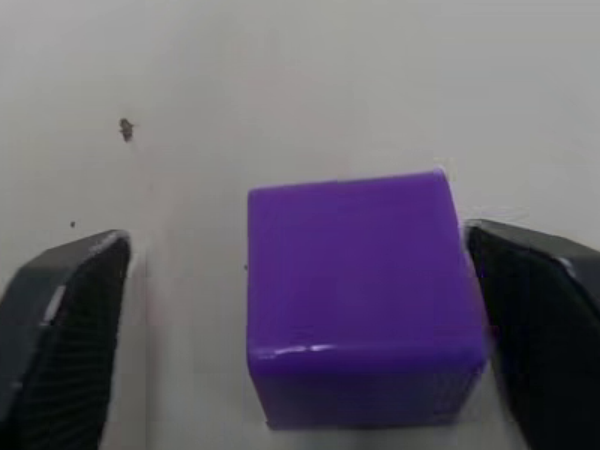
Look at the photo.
**Question:** Which of pixel (413, 189) and pixel (123, 149) is the camera farther from? Answer in a sentence.
**Answer:** Pixel (123, 149), it's more distant.

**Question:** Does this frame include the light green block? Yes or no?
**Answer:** No

**Question:** Between pixel (215, 212) and the purple block at (359, 293), which is nearer the lens? Tell me briefly.
**Answer:** The purple block at (359, 293), it seems.

